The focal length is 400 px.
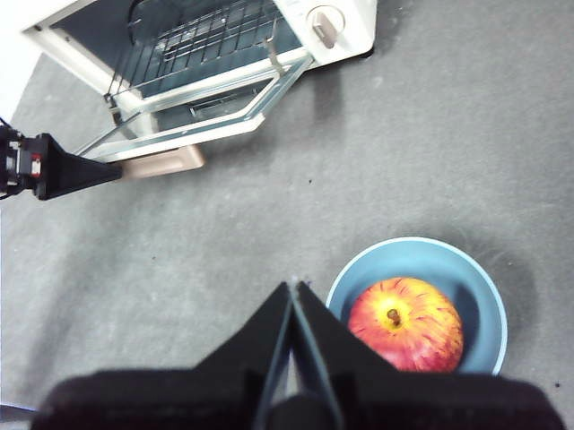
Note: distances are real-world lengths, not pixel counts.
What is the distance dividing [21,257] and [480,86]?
689 mm

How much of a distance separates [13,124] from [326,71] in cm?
76.8

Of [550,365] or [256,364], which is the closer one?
[256,364]

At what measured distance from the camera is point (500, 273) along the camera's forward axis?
0.31 m

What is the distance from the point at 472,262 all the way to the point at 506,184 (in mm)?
100

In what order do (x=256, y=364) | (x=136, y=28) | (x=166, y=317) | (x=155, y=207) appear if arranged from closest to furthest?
(x=256, y=364)
(x=166, y=317)
(x=155, y=207)
(x=136, y=28)

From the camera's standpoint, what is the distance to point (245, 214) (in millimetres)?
453

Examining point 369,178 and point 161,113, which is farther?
point 161,113

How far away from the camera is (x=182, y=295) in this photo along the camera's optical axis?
451 millimetres

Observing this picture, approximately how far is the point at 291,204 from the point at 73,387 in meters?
0.38

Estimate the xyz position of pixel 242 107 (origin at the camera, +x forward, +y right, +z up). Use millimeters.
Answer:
(526, -67, 139)

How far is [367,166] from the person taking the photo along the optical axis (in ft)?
1.31

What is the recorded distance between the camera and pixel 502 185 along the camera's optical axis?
1.080ft

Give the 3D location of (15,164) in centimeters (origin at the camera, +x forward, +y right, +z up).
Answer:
(36.3, -24.9, 4.4)

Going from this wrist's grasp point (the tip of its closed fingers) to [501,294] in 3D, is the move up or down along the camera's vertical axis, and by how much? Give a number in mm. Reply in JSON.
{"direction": "down", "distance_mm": 34}

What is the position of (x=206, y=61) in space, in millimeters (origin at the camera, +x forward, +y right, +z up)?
(518, -112, 195)

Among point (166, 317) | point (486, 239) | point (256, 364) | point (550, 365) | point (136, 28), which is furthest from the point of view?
point (136, 28)

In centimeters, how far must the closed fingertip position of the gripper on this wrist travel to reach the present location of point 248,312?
28.0

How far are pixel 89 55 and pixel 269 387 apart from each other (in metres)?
0.53

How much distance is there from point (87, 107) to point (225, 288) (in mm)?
513

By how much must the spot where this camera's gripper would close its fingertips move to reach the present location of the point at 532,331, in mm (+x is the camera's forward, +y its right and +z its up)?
(149, 166, -56)

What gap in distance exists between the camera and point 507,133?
0.34m

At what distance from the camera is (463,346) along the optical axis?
28.7 centimetres

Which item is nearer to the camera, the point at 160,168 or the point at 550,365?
the point at 550,365

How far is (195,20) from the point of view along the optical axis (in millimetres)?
585

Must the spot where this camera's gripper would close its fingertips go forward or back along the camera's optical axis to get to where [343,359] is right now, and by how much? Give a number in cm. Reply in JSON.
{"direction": "back", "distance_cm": 5.1}

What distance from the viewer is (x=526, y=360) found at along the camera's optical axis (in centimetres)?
27.7
